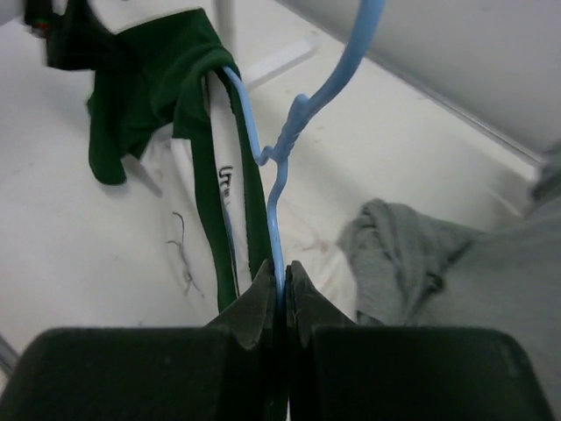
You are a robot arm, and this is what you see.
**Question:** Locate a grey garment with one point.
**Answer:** (399, 254)

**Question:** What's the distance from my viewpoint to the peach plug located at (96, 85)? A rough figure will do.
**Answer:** not in frame

